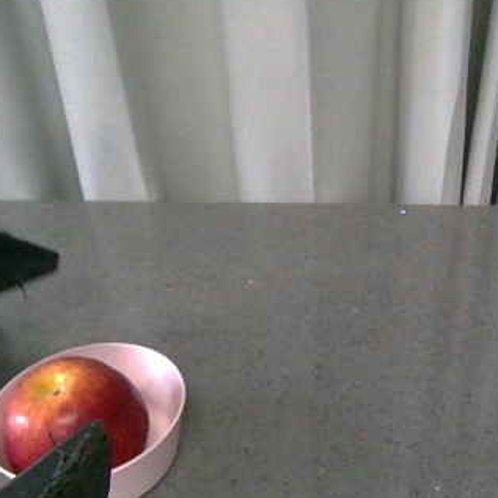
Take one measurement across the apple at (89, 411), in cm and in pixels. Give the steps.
Actual size ≈ 7.8 cm
Edges: (4, 416), (145, 409)
Apparent size = √((145 − 4)² + (416 − 409)²) = 141 px
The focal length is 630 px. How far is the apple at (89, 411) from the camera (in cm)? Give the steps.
Distance from the camera = focal length × actual size / apparent size = 630 × 7.8 / 141 = 34.9 cm
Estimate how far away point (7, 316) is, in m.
0.545
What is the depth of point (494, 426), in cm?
42.7
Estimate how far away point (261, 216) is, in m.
0.730
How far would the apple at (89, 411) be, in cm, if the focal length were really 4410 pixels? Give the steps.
Distance from the camera = focal length × actual size / apparent size = 4410 × 7.8 / 141 = 244.0 cm
